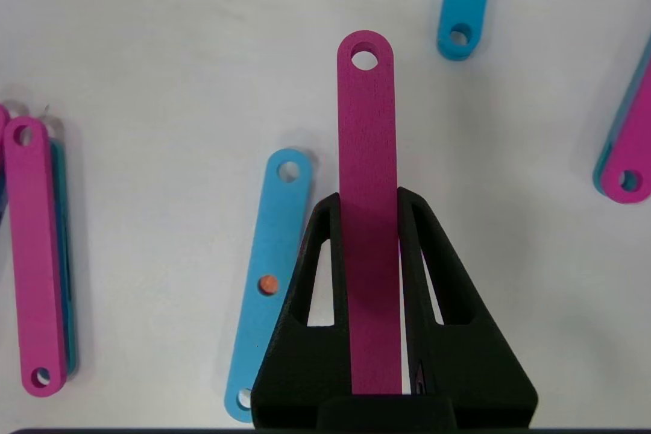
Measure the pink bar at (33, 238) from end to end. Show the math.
Real size ≈ 12.8 cm
Edge pixels: (24, 117), (45, 395)
Size in the image = √((45 − 24)² + (395 − 117)²) = 279 px
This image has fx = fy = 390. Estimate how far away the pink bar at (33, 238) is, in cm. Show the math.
Depth = focal length × real size ÷ size in the image = 390 × 12.8 ÷ 279 = 17.9 cm
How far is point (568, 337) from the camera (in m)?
0.17
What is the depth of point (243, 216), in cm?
18.3
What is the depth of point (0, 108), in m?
0.18
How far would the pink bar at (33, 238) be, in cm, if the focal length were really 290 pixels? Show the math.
Depth = focal length × real size ÷ size in the image = 290 × 12.8 ÷ 279 = 13.3 cm
